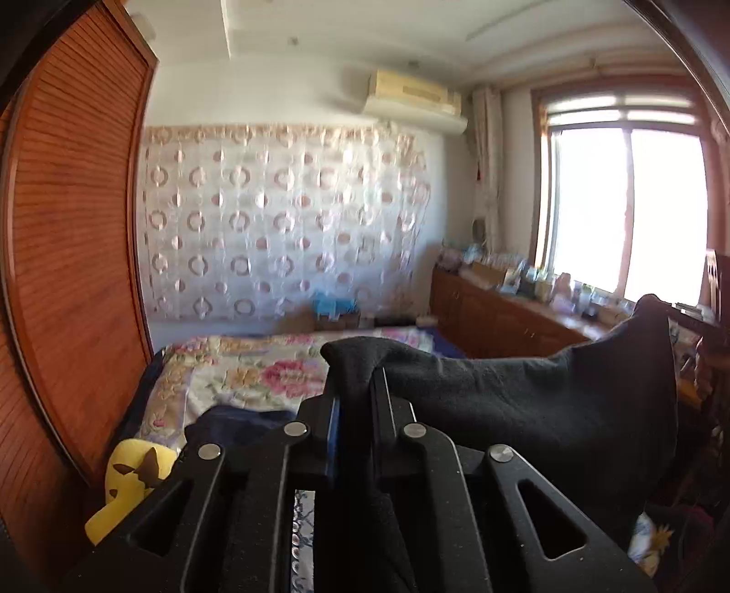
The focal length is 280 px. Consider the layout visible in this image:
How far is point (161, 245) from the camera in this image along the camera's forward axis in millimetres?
1555

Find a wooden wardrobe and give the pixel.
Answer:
(69, 237)

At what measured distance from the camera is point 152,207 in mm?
1446

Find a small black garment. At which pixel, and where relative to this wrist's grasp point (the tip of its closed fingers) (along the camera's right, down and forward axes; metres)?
(525, 402), offset (0.094, 0.018, 0.000)

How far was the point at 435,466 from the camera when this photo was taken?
2.42 inches

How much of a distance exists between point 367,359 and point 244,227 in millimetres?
1851

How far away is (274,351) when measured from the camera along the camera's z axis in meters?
1.226

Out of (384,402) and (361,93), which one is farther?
(361,93)

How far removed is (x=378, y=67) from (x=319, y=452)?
242.3cm

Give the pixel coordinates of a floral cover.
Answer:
[256, 370]

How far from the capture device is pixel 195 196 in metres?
1.537

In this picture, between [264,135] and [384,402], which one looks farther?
[264,135]

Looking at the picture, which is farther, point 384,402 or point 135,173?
point 135,173

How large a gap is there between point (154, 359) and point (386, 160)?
6.273 ft

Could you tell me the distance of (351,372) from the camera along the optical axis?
116mm

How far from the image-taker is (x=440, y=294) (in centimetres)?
219.4

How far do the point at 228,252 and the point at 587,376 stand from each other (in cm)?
194.3

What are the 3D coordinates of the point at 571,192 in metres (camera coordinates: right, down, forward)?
(1.446, -0.780, 1.359)

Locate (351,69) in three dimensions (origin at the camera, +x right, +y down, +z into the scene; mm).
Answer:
(-45, -1783, 1532)

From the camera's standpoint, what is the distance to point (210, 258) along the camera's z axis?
1.704 m

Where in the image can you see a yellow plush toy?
(128, 484)
